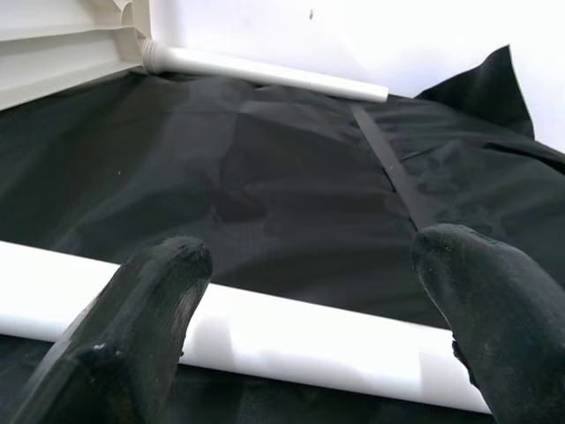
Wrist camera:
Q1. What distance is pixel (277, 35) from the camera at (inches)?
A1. ~23 inches

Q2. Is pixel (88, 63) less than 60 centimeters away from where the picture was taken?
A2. yep

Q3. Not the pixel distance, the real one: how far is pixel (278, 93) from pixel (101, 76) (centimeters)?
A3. ~23 centimeters

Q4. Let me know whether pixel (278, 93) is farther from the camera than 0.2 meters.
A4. yep

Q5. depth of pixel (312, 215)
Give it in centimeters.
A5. ~25 centimeters

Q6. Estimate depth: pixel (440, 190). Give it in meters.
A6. ~0.31 meters

